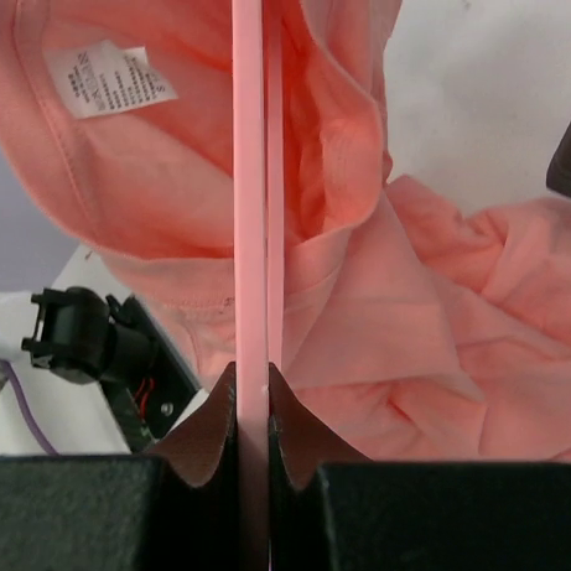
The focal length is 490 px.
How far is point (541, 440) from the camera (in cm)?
27.7
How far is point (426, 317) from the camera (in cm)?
26.1
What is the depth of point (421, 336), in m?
0.263
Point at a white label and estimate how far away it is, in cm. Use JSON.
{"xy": [102, 79], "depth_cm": 16.6}
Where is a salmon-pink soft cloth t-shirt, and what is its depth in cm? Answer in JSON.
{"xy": [489, 337], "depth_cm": 29.7}
